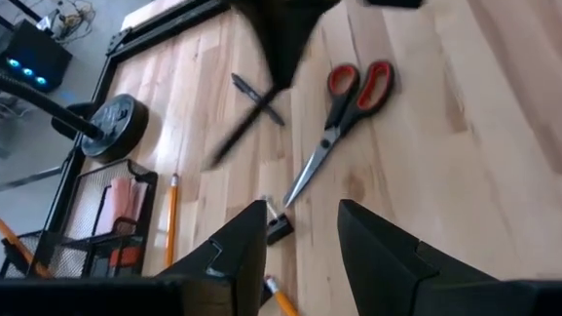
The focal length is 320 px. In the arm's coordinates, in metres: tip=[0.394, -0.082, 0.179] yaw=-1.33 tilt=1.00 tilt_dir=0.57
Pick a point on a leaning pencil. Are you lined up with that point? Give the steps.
Leaning pencil: at (10, 239)
Spot straight below the gripper: (399, 300)
Offset right in the image ≈ -0.367 m
Offset up in the image ≈ 0.066 m
Image right, in the arm's axes = (cos(yaw), sin(yaw)) = (cos(-1.33), sin(-1.33)) = (0.238, -0.971)
Image up, in the arm's axes = (-sin(yaw), cos(yaw)) = (0.971, 0.238)
Move = offset right × image right + offset up × image up = -0.367 × (0.238, -0.971) + 0.066 × (0.971, 0.238) = (-0.023, 0.372) m
New position = tip + move = (0.394, -0.082) + (-0.023, 0.372) = (0.371, 0.290) m
Distance to move = √((-0.023)² + 0.372²) = 0.373 m
Lined up (within 0.02 m)? 0.373 ≥ 0.02, so no
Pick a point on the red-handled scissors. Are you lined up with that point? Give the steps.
Red-handled scissors: at (350, 95)
Spot straight below the gripper: (399, 300)
Offset right in the image ≈ -0.009 m
Offset up in the image ≈ 0.216 m
Image right, in the arm's axes = (cos(yaw), sin(yaw)) = (cos(-1.33), sin(-1.33)) = (0.238, -0.971)
Image up, in the arm's axes = (-sin(yaw), cos(yaw)) = (0.971, 0.238)
Move = offset right × image right + offset up × image up = -0.009 × (0.238, -0.971) + 0.216 × (0.971, 0.238) = (0.208, 0.060) m
New position = tip + move = (0.394, -0.082) + (0.208, 0.060) = (0.602, -0.022) m
Distance to move = √(0.208² + 0.060²) = 0.216 m
Lined up (within 0.02 m)? 0.216 ≥ 0.02, so no
